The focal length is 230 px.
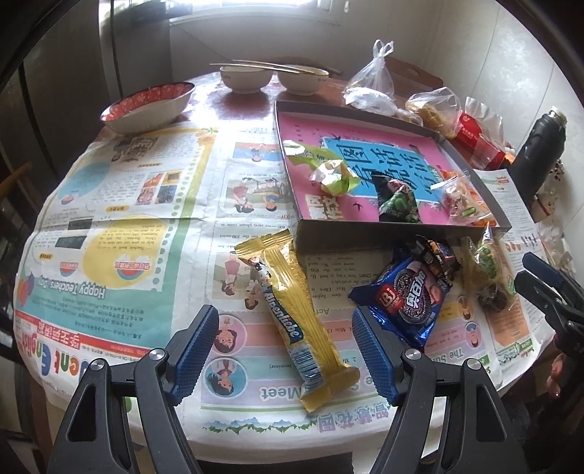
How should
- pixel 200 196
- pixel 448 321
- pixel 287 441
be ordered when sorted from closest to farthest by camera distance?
pixel 287 441
pixel 448 321
pixel 200 196

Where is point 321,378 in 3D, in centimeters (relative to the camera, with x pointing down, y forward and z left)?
(7.1, 10.8, -1.8)

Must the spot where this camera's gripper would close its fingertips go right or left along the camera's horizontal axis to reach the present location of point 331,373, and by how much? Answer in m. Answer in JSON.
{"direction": "right", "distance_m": 0.024}

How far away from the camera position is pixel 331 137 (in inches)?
10.69

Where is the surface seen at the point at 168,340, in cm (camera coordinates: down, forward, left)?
(6.0, 12.6, 7.9)

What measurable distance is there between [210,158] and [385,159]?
0.219m

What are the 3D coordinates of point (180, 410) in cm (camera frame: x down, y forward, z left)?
(9.9, 10.1, 6.6)

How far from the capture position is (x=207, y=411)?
10.4 cm

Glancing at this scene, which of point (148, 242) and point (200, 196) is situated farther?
point (200, 196)

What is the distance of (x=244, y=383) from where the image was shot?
119 millimetres

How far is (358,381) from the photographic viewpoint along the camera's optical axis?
0.120 metres

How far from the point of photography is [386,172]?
0.792 feet

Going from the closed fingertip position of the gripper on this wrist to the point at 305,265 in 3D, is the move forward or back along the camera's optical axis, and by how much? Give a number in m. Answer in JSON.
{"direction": "forward", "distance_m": 0.040}

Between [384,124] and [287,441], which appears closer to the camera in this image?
[287,441]

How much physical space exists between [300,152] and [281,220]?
2.79 inches

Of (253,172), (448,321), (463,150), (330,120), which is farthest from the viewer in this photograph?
(463,150)

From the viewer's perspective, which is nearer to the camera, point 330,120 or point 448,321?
point 448,321

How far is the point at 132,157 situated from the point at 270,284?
0.867 ft

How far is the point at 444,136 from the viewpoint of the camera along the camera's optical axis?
0.404 m

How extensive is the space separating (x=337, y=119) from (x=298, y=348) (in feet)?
1.031

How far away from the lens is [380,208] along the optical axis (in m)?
0.178

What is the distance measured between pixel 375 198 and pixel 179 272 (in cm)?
19.1

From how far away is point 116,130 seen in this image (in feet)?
0.750

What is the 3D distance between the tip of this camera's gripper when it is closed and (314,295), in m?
0.034

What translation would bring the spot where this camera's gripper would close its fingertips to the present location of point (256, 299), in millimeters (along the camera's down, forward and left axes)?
(-1, 20, 21)

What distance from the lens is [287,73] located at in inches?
13.93

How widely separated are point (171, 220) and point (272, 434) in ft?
0.599
